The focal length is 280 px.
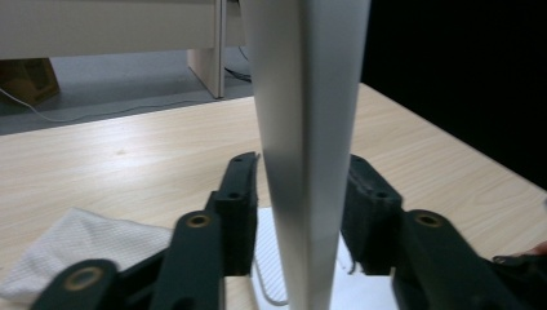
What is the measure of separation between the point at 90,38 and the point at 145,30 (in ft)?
0.796

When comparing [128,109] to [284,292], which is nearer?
[284,292]

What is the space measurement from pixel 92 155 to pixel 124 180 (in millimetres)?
65

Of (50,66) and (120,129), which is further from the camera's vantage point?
(50,66)

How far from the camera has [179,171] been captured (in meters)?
0.339

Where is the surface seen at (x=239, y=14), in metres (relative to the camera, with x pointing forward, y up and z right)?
(1.546, 0.780, -0.187)

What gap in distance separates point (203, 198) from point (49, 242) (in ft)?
0.447

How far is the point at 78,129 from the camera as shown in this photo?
376 millimetres

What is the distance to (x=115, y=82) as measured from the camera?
1.863 m

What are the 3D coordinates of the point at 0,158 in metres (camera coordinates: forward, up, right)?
(0.319, -0.003, -0.312)

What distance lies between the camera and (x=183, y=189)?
0.317m

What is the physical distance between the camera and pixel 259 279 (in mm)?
236

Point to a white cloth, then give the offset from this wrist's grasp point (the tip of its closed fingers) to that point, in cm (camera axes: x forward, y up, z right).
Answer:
(78,248), offset (11.7, -7.0, -17.2)

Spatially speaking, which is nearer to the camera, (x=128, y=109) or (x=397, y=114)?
(x=397, y=114)

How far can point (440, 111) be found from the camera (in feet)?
3.560

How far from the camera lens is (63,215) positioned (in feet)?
0.887

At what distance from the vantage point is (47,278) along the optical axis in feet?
0.684

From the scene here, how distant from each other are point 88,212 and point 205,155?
15.0 centimetres
